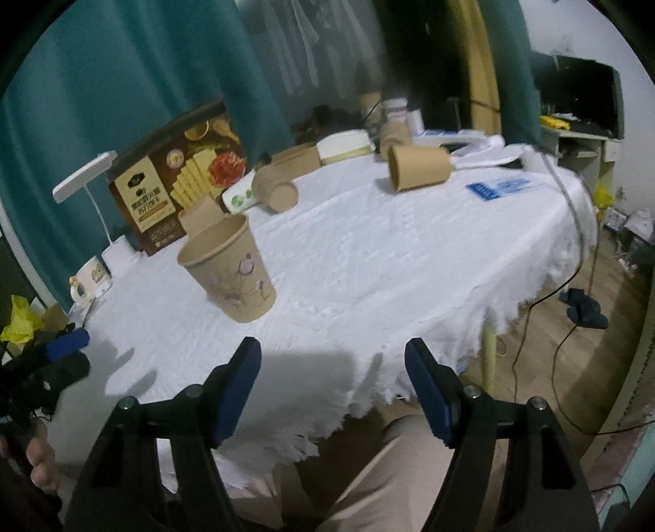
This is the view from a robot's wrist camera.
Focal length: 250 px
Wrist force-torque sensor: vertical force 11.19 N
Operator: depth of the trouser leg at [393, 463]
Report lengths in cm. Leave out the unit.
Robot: 25.6
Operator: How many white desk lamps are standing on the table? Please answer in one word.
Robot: One
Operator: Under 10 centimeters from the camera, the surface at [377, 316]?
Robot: No
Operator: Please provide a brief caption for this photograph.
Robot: Gripper facing a cluttered, cloth-covered table
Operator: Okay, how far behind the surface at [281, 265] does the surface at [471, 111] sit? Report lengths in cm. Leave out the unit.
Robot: 37.3
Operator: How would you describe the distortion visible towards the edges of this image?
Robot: Wide-angle, fisheye-style curvature
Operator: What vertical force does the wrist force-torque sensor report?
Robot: The sensor reports a vertical force of 11.19 N.
